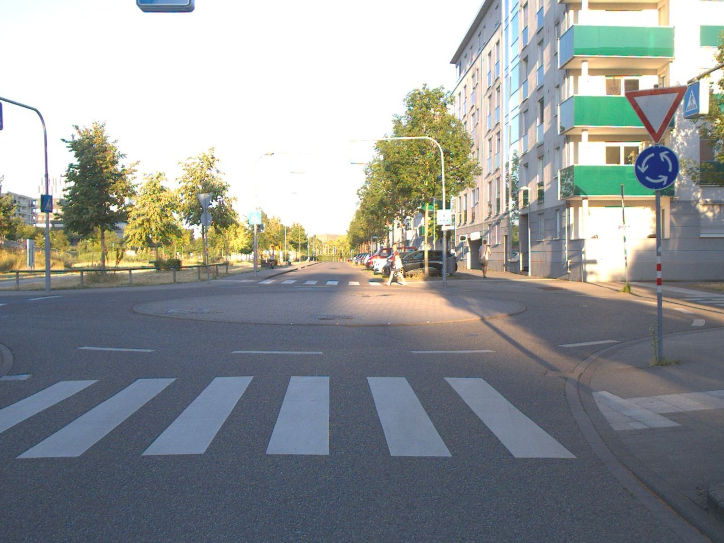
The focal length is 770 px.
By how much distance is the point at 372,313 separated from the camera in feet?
63.6

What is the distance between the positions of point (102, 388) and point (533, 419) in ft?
17.1

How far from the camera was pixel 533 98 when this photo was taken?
4156cm

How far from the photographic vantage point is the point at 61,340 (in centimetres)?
1458

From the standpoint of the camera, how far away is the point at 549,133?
38.1 meters

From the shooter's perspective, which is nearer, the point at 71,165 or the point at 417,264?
the point at 71,165

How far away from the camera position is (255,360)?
1186 centimetres

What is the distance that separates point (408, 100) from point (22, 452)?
3466 cm

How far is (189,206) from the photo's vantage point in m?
41.0

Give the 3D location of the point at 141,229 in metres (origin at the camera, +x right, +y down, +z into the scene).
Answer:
(-14.86, -2.67, 51.96)

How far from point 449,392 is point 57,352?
7453mm

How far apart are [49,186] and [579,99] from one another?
69.9 feet

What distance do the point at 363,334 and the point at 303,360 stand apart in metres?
3.75

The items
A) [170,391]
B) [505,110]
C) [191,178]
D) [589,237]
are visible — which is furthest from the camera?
[505,110]

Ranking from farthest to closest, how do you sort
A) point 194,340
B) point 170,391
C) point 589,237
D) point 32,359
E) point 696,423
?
point 589,237 > point 194,340 > point 32,359 > point 170,391 > point 696,423

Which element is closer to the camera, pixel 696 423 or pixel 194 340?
pixel 696 423

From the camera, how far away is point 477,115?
191 feet

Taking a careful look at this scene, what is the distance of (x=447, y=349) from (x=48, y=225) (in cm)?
1883

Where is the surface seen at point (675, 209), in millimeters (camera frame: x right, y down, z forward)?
(13633, -2556, 33622)

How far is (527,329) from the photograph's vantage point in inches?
643

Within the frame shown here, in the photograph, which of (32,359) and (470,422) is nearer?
(470,422)

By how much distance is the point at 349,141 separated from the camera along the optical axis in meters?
33.4

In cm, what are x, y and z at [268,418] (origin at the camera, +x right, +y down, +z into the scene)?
(-91, 137, 759)
